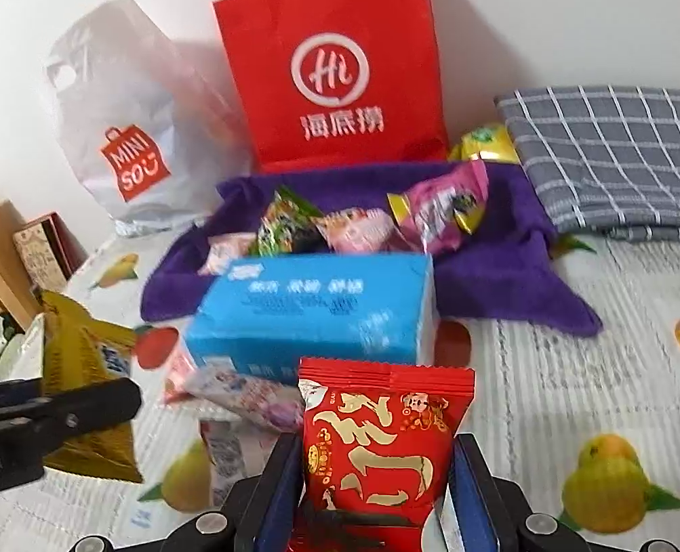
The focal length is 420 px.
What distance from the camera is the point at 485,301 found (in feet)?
0.932

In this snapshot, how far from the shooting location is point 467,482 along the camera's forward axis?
0.087 meters

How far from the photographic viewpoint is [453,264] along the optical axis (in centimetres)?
34.3

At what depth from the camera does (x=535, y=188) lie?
370 mm

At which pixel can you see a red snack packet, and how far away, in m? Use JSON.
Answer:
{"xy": [379, 459], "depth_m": 0.097}

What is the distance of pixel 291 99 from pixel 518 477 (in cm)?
42.8

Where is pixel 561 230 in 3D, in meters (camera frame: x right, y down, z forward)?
(0.197, -0.047, 0.338)

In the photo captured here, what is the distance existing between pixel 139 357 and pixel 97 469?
20.2 cm

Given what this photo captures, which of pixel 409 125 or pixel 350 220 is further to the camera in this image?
pixel 409 125

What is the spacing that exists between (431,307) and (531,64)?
0.402 metres

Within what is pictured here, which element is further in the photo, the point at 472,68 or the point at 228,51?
the point at 472,68

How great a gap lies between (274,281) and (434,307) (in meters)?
0.109

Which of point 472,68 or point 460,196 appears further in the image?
point 472,68

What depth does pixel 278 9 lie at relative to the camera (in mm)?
378

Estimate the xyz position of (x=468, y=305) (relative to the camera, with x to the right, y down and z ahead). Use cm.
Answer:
(9.2, 2.0, 29.2)

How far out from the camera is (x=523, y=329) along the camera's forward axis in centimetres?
27.4

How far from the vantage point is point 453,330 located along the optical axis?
11.34 inches

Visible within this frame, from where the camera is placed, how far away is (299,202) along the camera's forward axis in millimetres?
380
